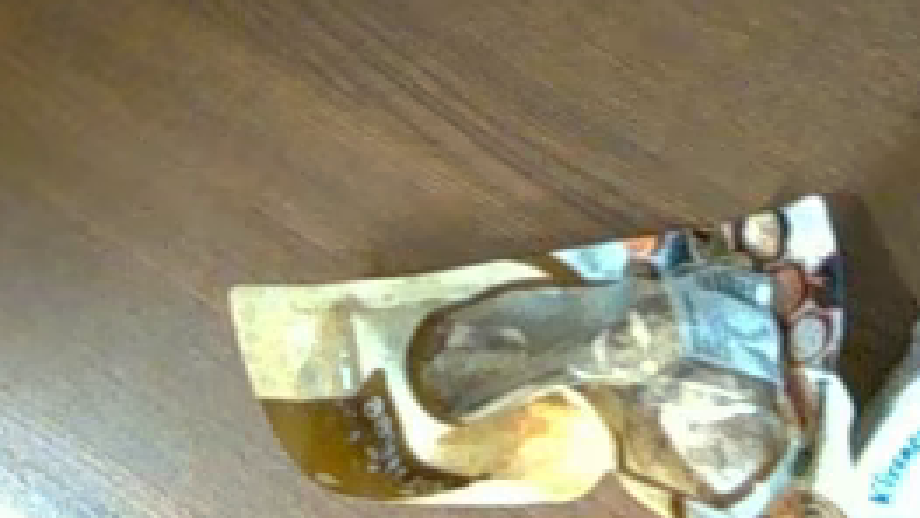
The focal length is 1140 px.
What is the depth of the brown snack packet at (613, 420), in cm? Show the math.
True size ≈ 17.9 cm
Endpoints: (307, 469), (839, 385)
Size in the image = √((839 - 307)² + (469 - 385)²) = 539 px
Distance = focal length × true size / size in the image = 1140 × 17.9 / 539 = 37.9 cm
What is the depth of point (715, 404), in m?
0.36
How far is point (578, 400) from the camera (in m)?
0.37
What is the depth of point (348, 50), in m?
0.48
